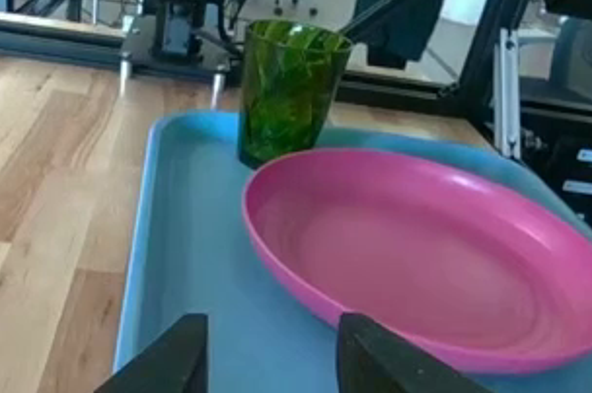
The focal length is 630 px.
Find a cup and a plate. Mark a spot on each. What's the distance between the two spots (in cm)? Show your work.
Cup: pixel (298, 53), depth ~ 49.1 cm
Plate: pixel (398, 240), depth ~ 46.8 cm
Difference in the image plane ~ 16.2 cm
Depth difference = 49.1 - 46.8 = 2.3 cm
Total distance = sqrt(difference in the image plane**2 + depth difference**2) = sqrt(16.2**2 + 2.3**2) = 16.4 cm
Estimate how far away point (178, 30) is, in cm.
71.7
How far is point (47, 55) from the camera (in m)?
0.732
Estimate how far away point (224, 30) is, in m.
0.763
